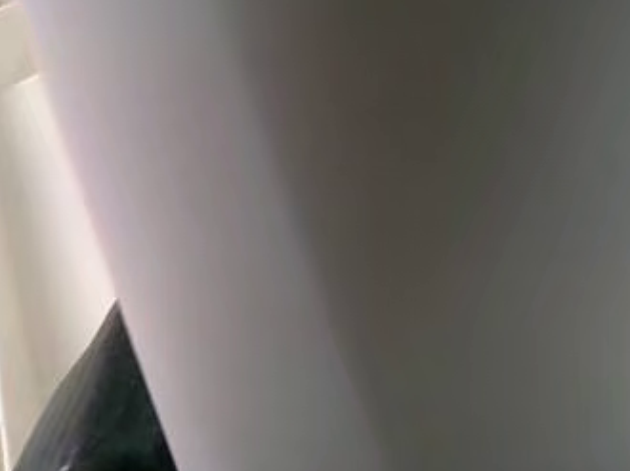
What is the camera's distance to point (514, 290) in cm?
5.3

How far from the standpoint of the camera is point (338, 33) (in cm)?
4.4

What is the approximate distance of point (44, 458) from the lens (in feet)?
0.211

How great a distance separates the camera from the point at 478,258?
52 mm

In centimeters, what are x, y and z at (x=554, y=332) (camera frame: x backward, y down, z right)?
(-5.5, 0.7, 1.7)

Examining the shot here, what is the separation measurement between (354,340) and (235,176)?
14 mm

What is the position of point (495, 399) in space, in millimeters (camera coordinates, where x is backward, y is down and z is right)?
(-58, 12, 13)

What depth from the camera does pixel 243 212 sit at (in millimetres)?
52

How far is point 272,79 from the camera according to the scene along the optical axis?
4.6cm

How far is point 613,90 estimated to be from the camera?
47 mm

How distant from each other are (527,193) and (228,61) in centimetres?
2.1

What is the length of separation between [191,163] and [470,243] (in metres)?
0.019

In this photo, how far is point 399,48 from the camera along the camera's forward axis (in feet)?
0.146

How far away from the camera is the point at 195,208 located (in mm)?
54

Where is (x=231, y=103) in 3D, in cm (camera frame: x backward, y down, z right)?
(-4.8, -0.8, -0.5)
